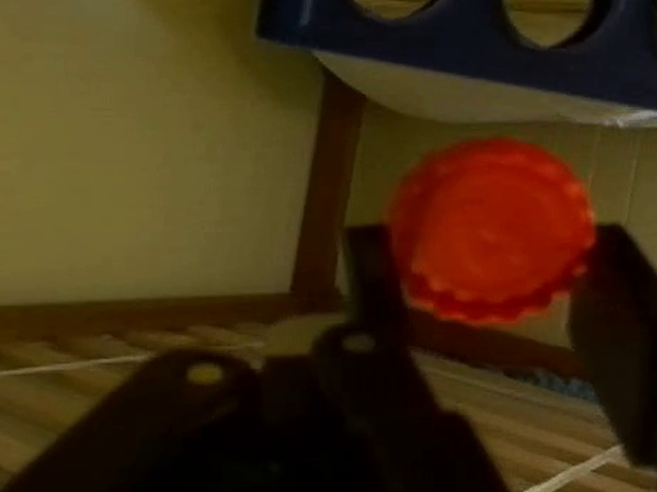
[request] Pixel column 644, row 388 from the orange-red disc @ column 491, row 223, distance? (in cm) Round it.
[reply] It comes to 3 cm.
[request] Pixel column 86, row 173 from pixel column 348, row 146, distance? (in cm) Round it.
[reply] It comes to 62 cm.
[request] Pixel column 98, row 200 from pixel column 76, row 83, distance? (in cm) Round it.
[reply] It comes to 20 cm.
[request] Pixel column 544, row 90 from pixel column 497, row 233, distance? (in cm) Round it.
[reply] It comes to 7 cm.
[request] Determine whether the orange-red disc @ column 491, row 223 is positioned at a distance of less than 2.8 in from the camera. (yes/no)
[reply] no
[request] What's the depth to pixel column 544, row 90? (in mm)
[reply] Maybe 219 mm.
